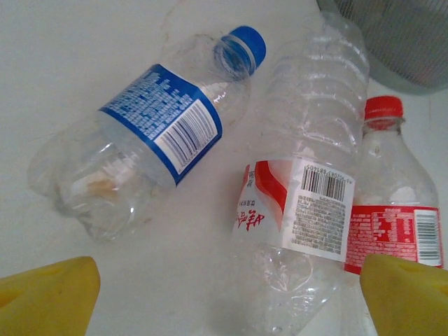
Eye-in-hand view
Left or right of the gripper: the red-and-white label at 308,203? Right.
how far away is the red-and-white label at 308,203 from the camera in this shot About 14.5 cm.
